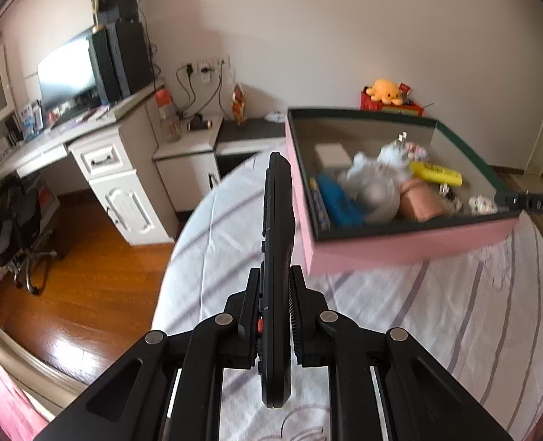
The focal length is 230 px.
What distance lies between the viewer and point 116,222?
3.169ft

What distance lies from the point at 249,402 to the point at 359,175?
0.209 metres

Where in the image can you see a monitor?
[70, 71]

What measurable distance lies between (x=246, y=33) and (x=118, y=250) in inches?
52.93

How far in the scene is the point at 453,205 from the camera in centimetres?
20.8

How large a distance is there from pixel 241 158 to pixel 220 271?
86.2 cm

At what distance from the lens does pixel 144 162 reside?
0.853 meters

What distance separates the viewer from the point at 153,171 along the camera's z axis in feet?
3.072

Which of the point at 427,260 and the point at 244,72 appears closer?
the point at 427,260

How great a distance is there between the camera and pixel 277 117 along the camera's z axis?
113.0 centimetres

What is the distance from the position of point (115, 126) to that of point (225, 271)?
787 millimetres

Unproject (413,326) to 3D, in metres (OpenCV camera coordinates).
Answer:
(0.112, 0.085, 0.142)

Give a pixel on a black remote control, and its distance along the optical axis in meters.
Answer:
[276,231], 0.094 meters

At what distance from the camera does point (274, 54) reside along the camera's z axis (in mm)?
936

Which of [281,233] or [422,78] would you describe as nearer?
[281,233]

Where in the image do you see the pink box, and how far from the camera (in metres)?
(408, 248), 0.163 metres

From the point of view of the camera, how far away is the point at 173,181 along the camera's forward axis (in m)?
1.026

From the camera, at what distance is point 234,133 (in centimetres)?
105.2

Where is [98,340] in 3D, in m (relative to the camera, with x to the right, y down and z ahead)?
(-0.811, 0.570, 0.736)

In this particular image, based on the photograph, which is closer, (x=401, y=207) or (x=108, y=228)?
(x=401, y=207)
